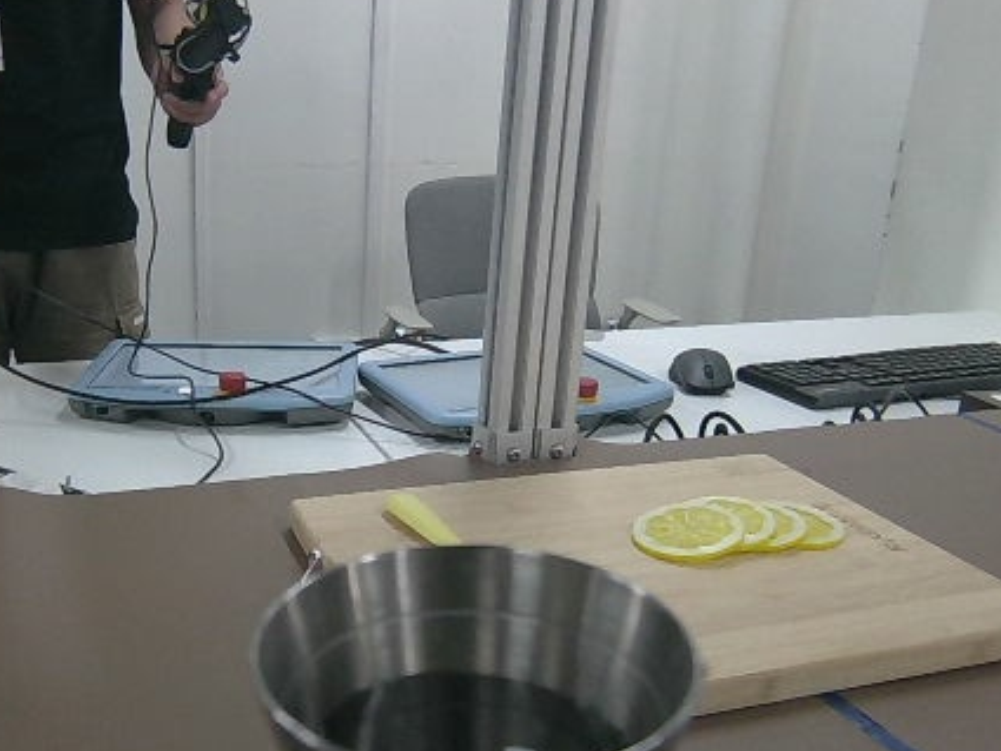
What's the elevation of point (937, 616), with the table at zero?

1.6 cm

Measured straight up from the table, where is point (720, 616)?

1.8 cm

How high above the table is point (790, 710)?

0.0 cm

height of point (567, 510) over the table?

2.0 cm

